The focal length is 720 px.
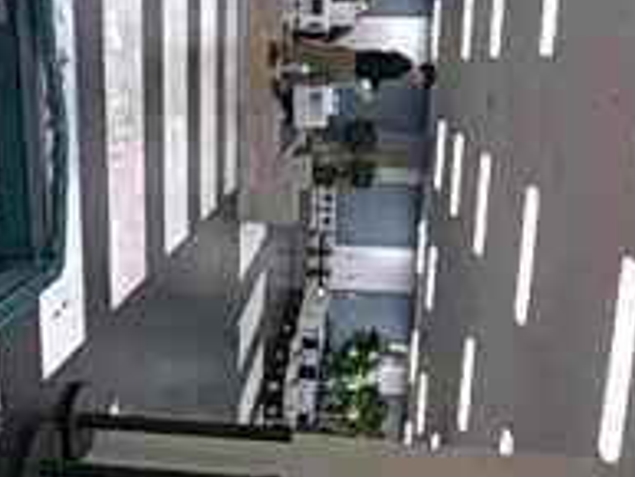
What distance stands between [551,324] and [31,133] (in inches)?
224.78

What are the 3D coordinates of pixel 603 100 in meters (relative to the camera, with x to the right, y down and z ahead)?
(1.837, -0.898, 4.728)

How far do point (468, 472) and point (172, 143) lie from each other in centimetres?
238.5

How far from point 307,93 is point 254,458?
654.6cm

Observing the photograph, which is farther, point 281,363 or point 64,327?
point 281,363

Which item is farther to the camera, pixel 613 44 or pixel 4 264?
pixel 613 44

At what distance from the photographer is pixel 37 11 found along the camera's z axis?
0.40 metres

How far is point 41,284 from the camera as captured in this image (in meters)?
0.42

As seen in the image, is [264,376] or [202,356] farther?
[264,376]

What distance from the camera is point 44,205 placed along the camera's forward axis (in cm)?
42.5

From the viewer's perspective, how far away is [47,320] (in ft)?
8.29

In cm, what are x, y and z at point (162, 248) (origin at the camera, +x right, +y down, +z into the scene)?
(-88.8, 5.6, 402.5)

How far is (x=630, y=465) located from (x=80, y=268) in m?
2.42

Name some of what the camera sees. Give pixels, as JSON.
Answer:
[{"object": "crate", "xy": [44, 123]}]

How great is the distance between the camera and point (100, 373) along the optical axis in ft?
10.22

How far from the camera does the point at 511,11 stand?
7.47 metres

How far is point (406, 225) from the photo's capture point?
14.04 m

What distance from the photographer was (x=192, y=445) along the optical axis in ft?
10.17
